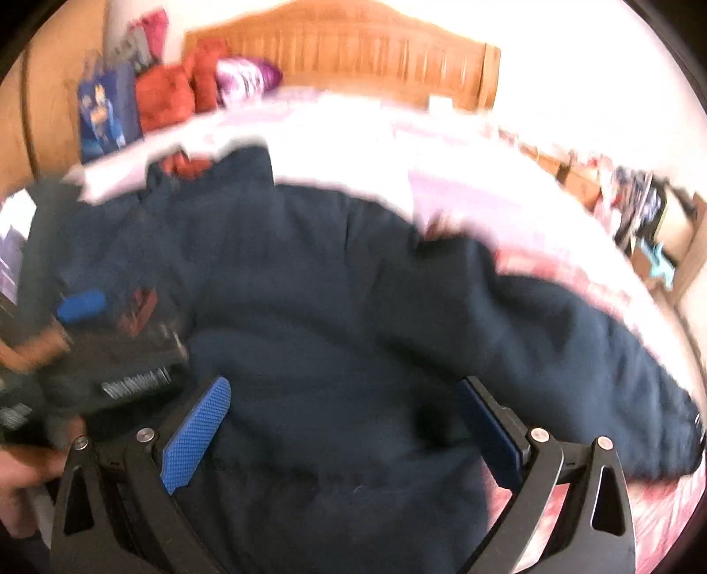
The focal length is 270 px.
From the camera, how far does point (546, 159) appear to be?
3.677 feet

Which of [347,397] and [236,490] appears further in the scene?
[347,397]

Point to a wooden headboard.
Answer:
[354,58]

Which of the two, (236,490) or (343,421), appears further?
(343,421)

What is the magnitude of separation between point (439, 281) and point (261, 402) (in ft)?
0.403

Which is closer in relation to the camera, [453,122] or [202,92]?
[202,92]

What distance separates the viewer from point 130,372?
0.113 meters

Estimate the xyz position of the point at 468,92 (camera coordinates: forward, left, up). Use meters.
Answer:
(1.147, -0.733, 1.233)

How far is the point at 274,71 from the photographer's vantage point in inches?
42.51

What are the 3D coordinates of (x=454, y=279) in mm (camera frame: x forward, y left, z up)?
(155, -65, 12)

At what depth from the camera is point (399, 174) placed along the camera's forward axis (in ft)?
1.439

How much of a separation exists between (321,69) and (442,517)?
181.0 centimetres

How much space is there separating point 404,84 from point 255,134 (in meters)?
1.160

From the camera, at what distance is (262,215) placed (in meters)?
0.222

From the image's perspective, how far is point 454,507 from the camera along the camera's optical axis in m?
0.095

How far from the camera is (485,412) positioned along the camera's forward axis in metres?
0.082

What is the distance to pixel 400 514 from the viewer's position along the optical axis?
0.092 meters

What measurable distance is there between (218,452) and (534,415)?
164 mm
